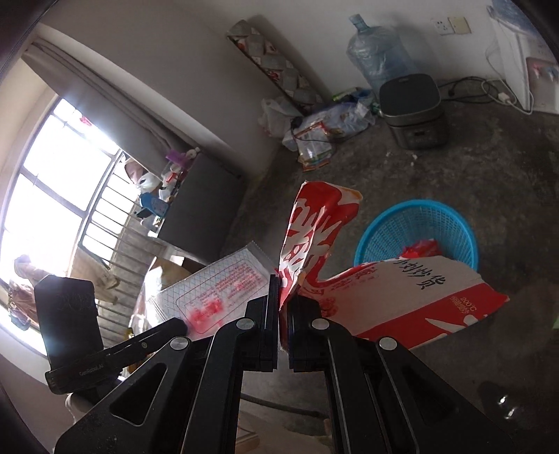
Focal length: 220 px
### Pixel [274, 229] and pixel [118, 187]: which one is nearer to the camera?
Pixel [274, 229].

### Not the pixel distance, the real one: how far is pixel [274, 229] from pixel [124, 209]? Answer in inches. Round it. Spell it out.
Seventy-seven inches.

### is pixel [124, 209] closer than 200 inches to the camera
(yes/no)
Yes.

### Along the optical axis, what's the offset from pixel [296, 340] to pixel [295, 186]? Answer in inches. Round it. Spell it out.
Thirty-nine inches.

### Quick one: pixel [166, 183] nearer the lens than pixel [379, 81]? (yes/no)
No.

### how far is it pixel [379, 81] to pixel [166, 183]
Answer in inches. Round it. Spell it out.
Fifty-one inches.

